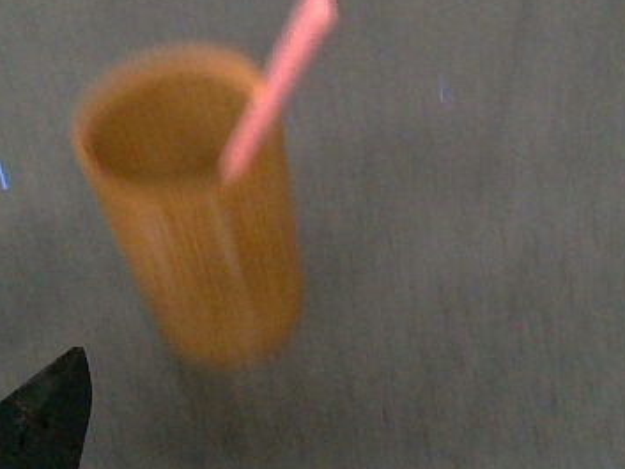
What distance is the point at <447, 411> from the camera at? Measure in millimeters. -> 334
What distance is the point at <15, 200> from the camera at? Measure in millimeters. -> 426
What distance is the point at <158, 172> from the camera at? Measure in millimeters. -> 331
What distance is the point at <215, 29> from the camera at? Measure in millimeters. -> 527
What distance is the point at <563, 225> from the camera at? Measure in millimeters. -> 399
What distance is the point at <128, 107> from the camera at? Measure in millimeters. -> 298
